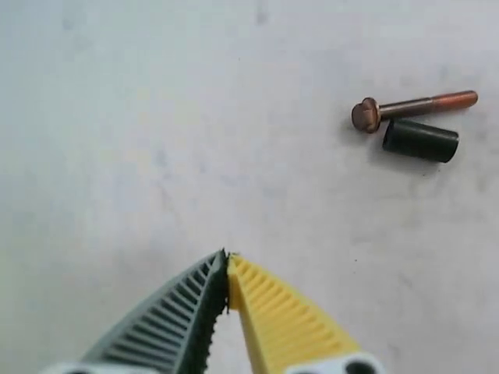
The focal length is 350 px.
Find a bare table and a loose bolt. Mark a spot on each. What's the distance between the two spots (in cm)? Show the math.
Bare table: at (156, 117), depth ≈ 22.0 cm
Loose bolt: at (413, 107), depth ≈ 20.4 cm
Difference in the image plane ≈ 15.3 cm
Depth difference = 22.0 − 20.4 = 1.6 cm
Distance = √(difference in the image plane² + depth difference²) = √(15.3² + 1.6²) = 15.4 cm
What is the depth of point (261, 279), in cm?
11.1
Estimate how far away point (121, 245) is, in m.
0.187
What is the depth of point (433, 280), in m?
0.173
